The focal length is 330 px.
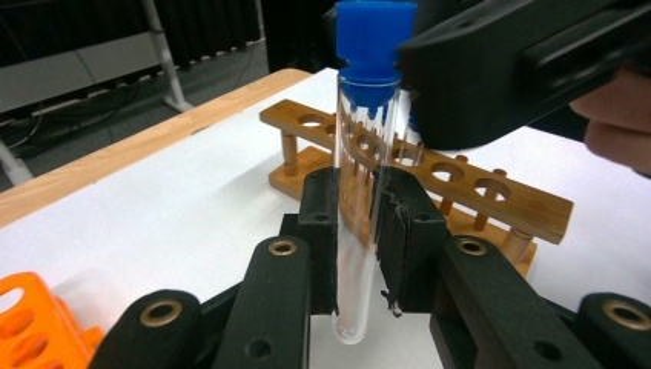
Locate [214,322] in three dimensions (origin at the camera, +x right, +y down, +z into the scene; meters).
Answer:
(-0.022, 0.027, 0.065)

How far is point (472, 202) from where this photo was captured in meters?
0.209

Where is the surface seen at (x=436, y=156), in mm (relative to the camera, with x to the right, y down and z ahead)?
(81, -21, 242)

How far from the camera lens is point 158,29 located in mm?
1535

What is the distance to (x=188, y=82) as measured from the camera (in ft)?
6.741

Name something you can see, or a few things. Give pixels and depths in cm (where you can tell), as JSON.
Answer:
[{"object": "clear test tube", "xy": [361, 191]}, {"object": "wooden rack", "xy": [461, 185], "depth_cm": 21.7}]

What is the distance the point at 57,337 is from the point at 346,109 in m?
0.212

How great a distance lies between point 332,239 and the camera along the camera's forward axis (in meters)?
0.077

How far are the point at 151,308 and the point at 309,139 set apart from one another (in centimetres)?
22.4

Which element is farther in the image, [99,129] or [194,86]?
[194,86]

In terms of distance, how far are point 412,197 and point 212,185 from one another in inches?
11.87

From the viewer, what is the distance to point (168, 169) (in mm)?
373

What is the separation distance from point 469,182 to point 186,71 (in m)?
2.325

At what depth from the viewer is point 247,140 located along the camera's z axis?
1.368ft

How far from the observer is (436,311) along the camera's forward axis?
0.241 ft

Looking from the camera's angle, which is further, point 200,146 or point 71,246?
point 200,146

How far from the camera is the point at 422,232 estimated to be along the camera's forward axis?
0.072 m

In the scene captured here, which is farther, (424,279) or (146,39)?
(146,39)
